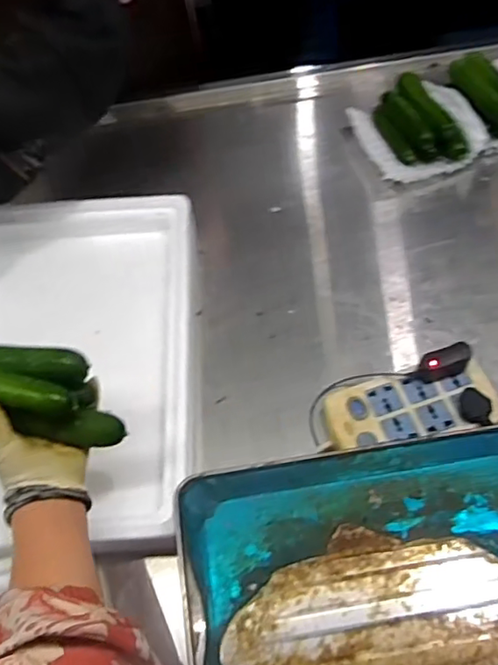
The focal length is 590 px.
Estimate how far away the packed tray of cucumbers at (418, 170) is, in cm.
82.1
